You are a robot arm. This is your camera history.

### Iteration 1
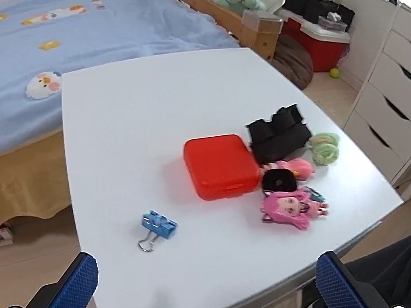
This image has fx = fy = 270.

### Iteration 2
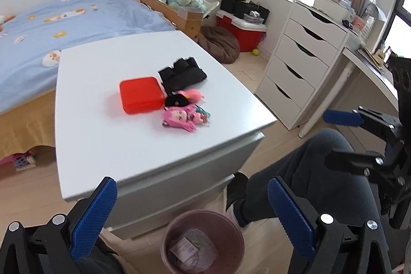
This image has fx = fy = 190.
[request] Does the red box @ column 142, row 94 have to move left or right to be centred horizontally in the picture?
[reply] right
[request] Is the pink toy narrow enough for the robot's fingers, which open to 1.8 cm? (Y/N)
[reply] N
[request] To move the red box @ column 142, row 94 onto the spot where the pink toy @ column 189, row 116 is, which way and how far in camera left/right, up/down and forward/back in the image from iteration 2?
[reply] right 6.9 cm / down 3.3 cm / back 0.7 cm
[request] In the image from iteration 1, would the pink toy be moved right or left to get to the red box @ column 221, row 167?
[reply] left
